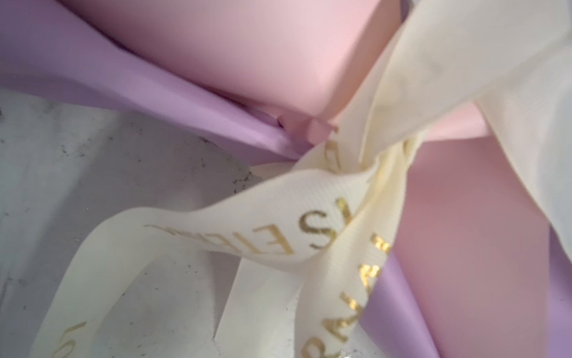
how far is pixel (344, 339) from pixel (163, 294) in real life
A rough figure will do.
approximately 0.10 metres
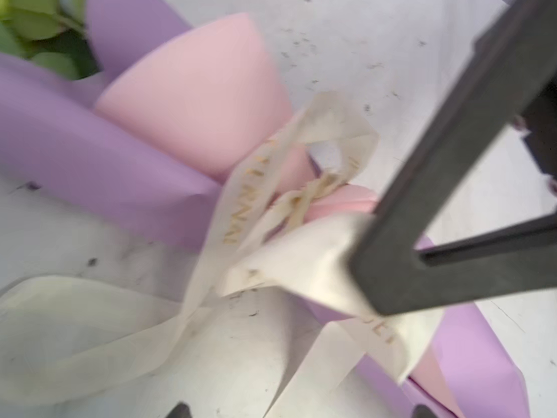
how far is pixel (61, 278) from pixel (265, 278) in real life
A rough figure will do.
approximately 0.21 metres
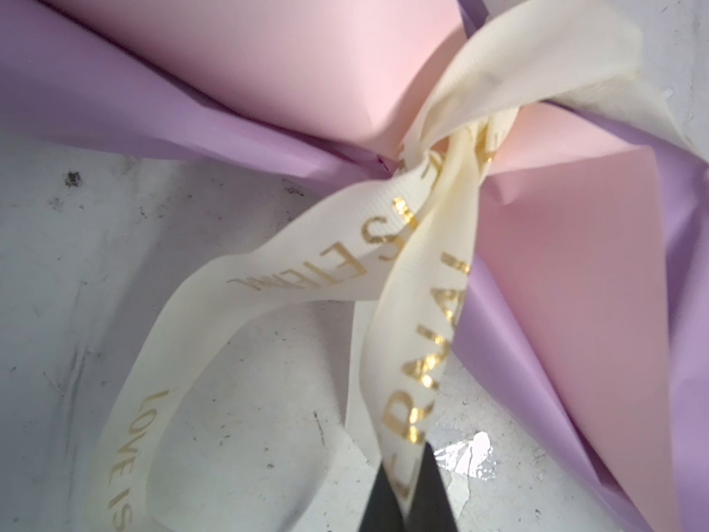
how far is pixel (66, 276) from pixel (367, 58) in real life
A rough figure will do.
approximately 0.15 metres
